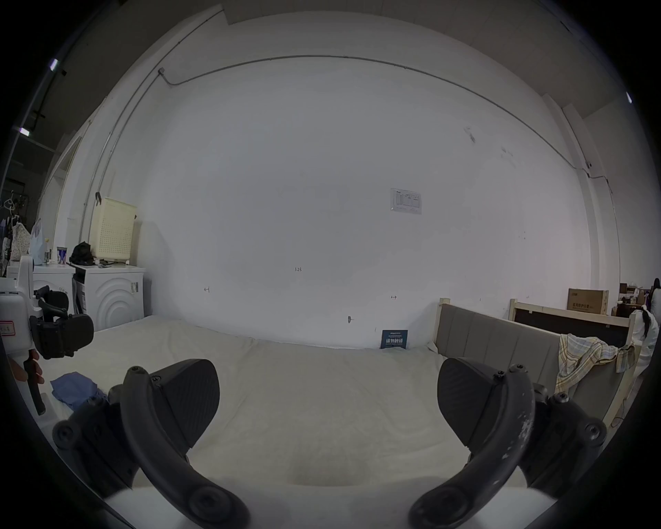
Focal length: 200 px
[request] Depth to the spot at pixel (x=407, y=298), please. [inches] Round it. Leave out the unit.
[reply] 47
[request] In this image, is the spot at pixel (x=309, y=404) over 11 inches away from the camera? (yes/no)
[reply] yes
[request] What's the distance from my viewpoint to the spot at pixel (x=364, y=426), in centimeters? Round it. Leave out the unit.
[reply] 45
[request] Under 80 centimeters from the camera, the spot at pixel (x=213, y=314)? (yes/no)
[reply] no
